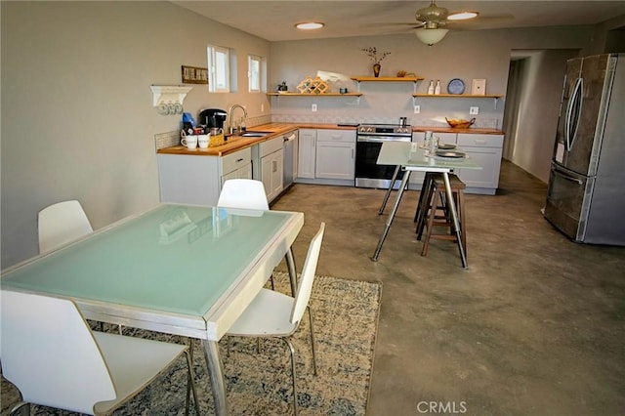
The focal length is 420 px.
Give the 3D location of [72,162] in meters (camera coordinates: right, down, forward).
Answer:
(-1.52, -0.29, 2.65)

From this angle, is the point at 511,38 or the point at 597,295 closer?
the point at 597,295

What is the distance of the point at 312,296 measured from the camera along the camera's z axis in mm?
2793

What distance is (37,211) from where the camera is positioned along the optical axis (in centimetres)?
241

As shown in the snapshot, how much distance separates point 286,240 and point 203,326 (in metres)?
0.73

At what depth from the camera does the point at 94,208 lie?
2883 mm

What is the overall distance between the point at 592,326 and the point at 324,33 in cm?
472

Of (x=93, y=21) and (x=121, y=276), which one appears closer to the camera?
(x=121, y=276)

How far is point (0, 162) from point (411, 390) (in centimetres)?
235

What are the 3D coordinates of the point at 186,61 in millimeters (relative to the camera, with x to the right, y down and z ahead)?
(-1199, -1393, 3967)

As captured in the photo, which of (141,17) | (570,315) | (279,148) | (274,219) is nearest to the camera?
(274,219)

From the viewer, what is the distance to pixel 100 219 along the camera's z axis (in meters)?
2.96

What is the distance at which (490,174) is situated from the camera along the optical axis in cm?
557

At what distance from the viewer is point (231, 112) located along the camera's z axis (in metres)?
5.06

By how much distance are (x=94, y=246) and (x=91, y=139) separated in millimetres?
1367

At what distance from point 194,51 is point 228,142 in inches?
37.3

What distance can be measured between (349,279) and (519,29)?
456 cm

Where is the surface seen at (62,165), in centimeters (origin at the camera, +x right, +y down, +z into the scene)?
(-153, -26, 256)

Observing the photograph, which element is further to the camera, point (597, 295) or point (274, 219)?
point (597, 295)

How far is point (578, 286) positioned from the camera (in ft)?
9.93

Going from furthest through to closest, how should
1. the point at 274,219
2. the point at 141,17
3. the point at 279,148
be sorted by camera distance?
the point at 279,148
the point at 141,17
the point at 274,219

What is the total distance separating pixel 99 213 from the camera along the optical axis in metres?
2.94

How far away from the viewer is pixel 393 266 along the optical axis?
3332 mm
